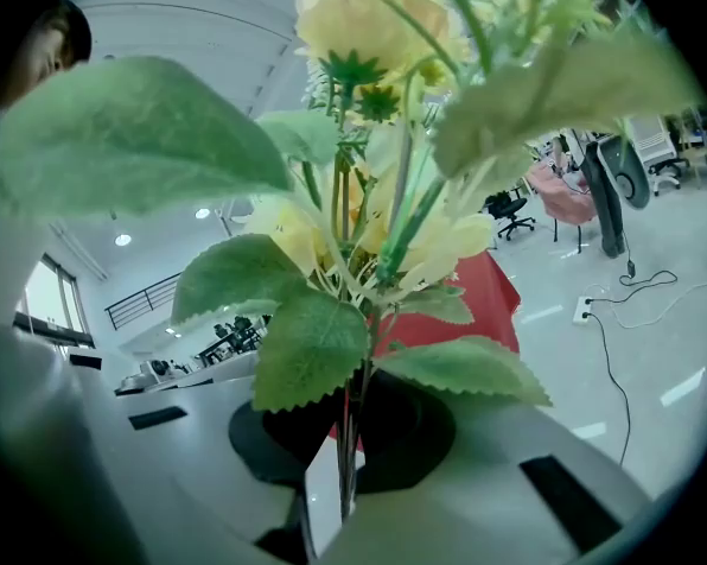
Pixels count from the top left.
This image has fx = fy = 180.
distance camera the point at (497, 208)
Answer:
228.1 centimetres
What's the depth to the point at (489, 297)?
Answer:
36.7 centimetres
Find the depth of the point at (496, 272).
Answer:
53.5 centimetres
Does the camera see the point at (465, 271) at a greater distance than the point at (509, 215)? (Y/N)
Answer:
N
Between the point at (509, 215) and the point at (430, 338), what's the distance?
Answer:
308.1 centimetres
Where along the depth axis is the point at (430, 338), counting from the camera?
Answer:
36.1 centimetres
